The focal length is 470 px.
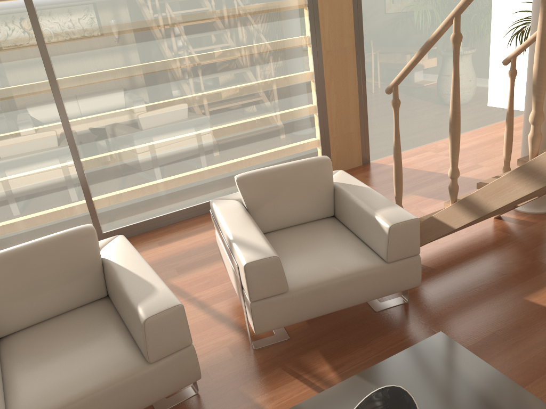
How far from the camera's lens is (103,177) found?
3.66 metres

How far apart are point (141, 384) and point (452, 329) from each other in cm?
150

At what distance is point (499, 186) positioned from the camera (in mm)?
2098

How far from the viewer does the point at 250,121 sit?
161 inches

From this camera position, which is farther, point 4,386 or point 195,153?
point 195,153

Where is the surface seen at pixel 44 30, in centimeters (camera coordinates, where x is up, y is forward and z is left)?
(118, 320, 155)

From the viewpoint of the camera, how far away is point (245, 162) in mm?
4179

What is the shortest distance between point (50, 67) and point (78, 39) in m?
0.27

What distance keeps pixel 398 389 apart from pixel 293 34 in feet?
10.7

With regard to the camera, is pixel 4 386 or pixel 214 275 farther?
pixel 214 275

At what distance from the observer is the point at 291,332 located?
250 cm

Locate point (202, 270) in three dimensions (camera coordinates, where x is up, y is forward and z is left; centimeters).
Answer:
(-45, 323, 48)

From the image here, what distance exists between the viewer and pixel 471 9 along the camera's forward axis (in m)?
4.85

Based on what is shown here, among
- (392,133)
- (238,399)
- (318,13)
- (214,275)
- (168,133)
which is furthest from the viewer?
(392,133)

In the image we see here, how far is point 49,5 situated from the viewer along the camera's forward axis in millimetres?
3175

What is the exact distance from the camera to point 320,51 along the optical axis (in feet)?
13.8

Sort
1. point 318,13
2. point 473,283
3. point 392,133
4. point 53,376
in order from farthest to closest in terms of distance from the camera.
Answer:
point 392,133
point 318,13
point 473,283
point 53,376

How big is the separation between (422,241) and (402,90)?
2.51 metres

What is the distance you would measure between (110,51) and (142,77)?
28cm

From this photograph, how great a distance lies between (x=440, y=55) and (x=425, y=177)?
146cm

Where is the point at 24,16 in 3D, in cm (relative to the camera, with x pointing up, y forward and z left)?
(125, 315, 166)

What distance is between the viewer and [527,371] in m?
2.05

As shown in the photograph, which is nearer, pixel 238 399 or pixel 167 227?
pixel 238 399
